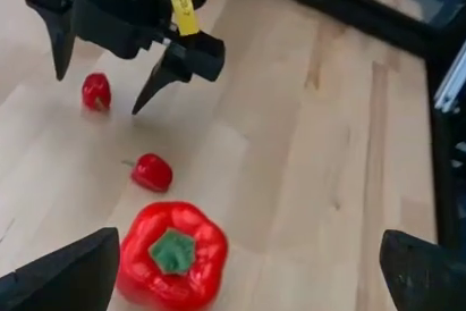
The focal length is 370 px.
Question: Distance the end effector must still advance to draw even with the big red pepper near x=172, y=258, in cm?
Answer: 10.4 centimetres

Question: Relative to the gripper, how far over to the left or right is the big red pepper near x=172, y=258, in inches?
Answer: 1.3 inches to the left

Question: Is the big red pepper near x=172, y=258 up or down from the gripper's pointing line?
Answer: down

